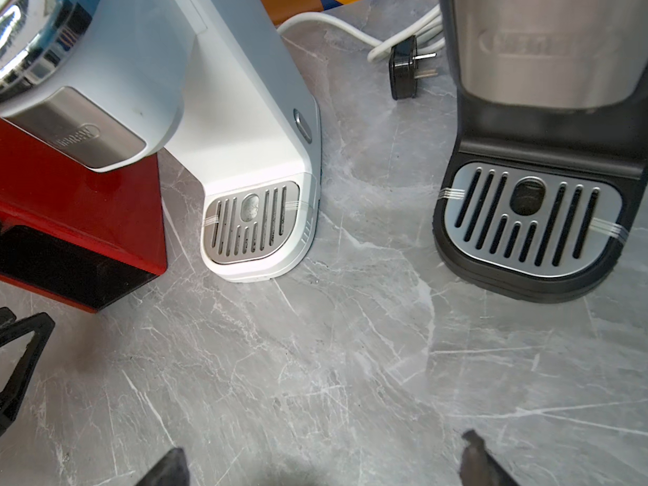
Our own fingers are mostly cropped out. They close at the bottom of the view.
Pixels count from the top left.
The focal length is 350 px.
- the white machine near [128, 56] L-R distance from jaws: Left by 3.9 inches
- the white machine near [128, 56] depth: 6.9 inches
- tool-frame up/down offset to the white machine near [128, 56]: Up by 3.8 inches
